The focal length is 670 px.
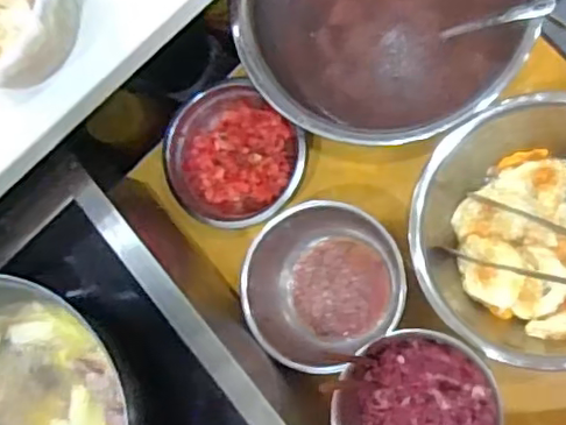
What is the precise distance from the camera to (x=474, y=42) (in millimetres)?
691

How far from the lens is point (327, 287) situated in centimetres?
74.4

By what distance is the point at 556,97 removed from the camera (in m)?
0.58

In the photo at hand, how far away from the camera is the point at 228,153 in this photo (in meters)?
0.80

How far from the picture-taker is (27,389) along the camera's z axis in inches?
26.19

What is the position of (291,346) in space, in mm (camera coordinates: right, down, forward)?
(13, 151, 754)

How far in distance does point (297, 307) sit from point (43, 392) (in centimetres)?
25.5

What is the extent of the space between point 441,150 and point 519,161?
0.12 meters

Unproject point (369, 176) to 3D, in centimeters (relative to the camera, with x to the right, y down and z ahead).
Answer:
(9.9, -4.0, 74.1)

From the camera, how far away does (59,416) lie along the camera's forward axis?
0.64m

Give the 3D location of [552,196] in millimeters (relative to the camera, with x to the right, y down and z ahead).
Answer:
(275, -17, 645)

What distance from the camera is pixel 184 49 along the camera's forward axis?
0.97 meters

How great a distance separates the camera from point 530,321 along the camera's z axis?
2.101 feet

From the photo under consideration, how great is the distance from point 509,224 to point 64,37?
44.8 centimetres

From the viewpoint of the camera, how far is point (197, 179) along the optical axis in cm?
79.8

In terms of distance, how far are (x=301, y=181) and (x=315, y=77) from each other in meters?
0.12

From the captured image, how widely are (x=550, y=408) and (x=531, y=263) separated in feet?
0.48
